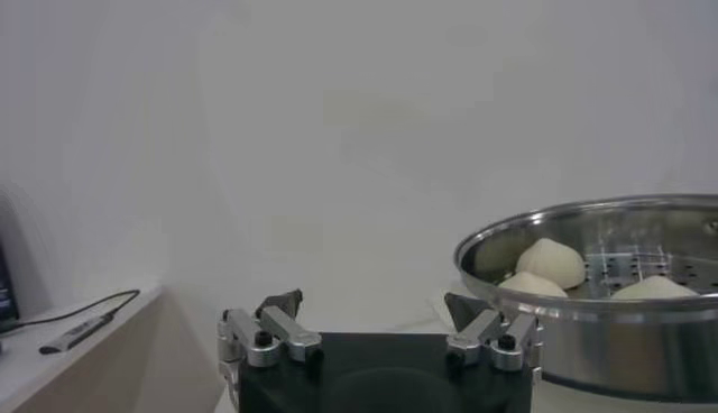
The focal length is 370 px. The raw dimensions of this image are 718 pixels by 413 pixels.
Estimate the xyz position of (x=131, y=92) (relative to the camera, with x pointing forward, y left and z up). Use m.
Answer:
(0.633, 0.397, 0.200)

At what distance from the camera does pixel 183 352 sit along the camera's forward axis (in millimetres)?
706

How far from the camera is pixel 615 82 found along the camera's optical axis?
0.653 m

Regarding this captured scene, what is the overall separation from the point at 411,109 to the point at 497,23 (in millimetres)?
206

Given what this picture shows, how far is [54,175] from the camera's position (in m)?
0.648

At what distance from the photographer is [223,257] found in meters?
0.684

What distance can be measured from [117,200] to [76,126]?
0.143 meters

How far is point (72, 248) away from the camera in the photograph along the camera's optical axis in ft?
2.184

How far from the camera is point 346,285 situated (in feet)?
2.313

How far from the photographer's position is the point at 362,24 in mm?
626

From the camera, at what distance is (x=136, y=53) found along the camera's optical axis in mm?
623

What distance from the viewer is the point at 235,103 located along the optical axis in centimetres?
64.4

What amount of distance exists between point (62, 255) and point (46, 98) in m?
0.278

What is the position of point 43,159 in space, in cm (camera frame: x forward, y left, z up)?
(64.3, 56.0, 8.5)

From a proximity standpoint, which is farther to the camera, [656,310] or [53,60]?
[53,60]

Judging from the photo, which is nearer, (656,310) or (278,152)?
(656,310)

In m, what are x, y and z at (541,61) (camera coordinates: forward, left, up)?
(0.647, -0.319, 0.259)

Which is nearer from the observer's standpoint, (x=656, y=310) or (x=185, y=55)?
(x=656, y=310)

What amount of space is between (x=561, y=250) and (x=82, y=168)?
2.533 ft

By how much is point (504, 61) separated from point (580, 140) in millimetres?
204

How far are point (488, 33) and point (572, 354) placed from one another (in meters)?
0.552
